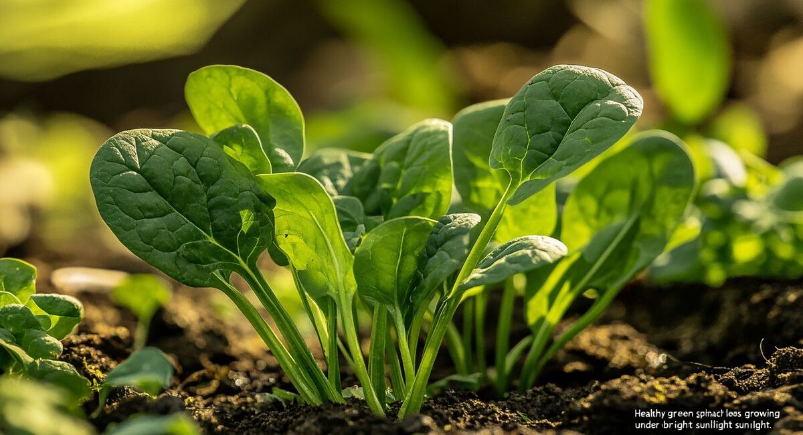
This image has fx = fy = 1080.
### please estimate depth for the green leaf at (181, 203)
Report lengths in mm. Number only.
312

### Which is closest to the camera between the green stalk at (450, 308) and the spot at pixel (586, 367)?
green stalk at (450, 308)

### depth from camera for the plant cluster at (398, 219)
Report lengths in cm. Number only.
30.0

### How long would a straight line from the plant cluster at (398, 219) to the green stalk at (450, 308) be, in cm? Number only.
3.3

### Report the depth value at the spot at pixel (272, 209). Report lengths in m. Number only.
0.315

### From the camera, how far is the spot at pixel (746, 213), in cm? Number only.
41.2

